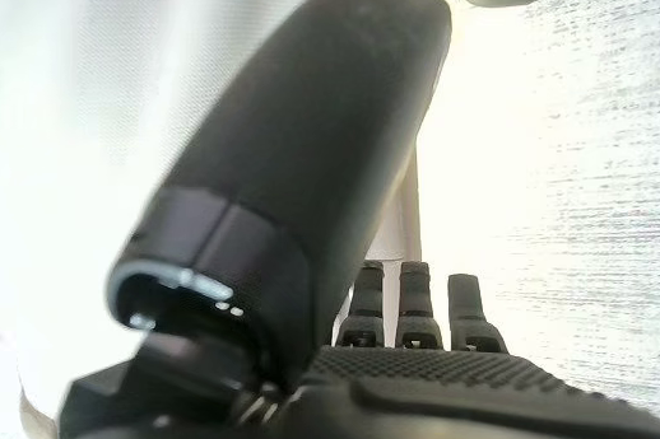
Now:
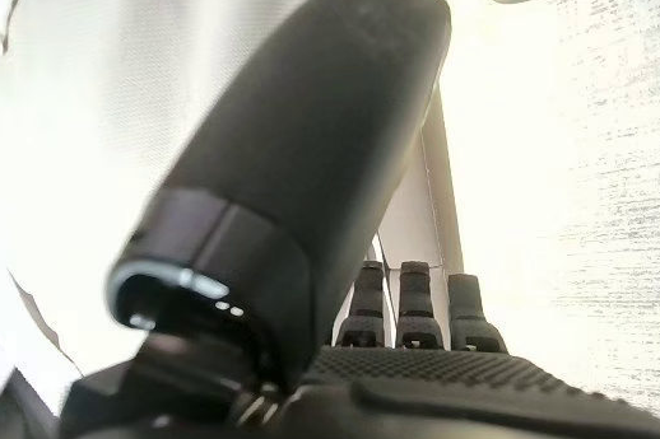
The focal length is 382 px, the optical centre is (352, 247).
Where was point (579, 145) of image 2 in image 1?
[531, 154]
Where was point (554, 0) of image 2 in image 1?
[522, 13]
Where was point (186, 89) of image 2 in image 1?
[160, 62]
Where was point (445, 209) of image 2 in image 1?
[408, 204]
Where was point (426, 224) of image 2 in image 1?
[389, 217]
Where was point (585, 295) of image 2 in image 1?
[525, 291]
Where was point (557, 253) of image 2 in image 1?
[504, 252]
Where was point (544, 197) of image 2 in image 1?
[497, 199]
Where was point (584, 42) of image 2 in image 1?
[545, 58]
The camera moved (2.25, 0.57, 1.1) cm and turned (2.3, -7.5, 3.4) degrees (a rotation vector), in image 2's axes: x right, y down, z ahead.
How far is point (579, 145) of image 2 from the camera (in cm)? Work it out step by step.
In image 1: (531, 154)
Lens distortion: small
Without the rotation = (531, 154) rotated by (-2.3, 7.5, -3.4) degrees = (588, 151)
Parallax in x = 588 - 579 = 9 px, too small to triangulate
Depth by eye ~ 54.7 cm
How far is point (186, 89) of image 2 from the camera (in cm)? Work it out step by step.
In image 1: (160, 62)
Lens distortion: small
Without the rotation = (160, 62) rotated by (-2.3, 7.5, -3.4) degrees = (213, 99)
Parallax in x = 213 - 186 = 27 px
Pixels from centre = 213 - 352 = -139 px
Depth = (focal length * move right - pixels from centre * move ahead) / parallax = (382 * 2.25 - (-139) * 1.1) / 27 = (859.5 - (-152.9)) / 27 = 1012.4 / 27 = 37.5 cm
